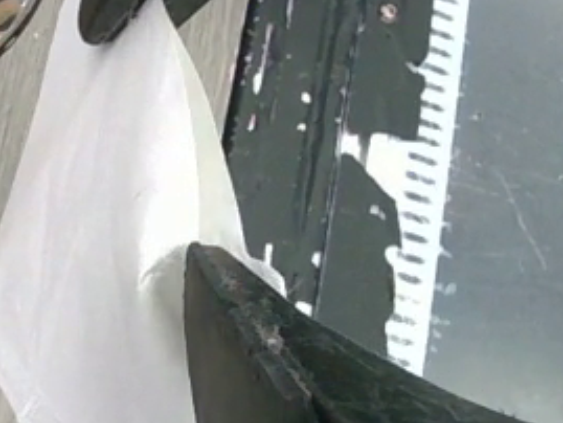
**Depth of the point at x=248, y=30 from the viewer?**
Around 49.3 centimeters.

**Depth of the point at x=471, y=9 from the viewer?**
Around 55.8 centimeters.

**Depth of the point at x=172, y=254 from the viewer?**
Around 15.5 centimeters.

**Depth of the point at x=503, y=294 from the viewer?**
Around 53.8 centimeters.

